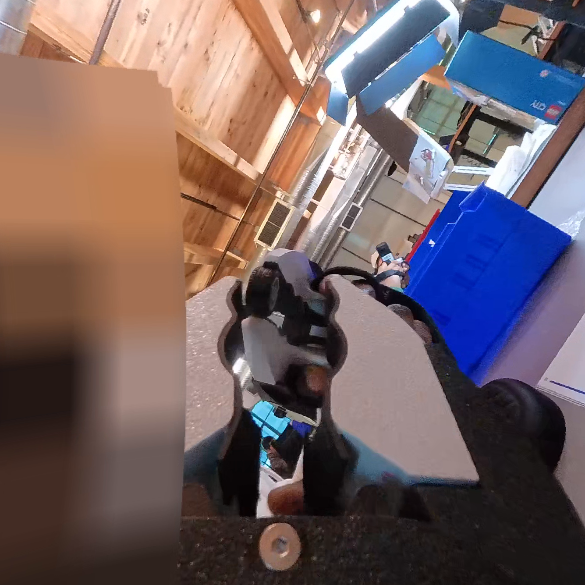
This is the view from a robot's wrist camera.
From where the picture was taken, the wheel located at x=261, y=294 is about 14.0 centimeters away.
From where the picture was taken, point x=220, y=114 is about 401.7 centimeters away.
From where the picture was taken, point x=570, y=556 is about 5.3 centimeters away.
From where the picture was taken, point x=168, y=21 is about 291.5 centimeters away.
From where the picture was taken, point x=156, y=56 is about 297.9 centimeters away.
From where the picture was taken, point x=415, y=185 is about 141.6 centimeters away.
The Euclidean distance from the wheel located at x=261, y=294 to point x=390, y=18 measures 87.3 centimeters.
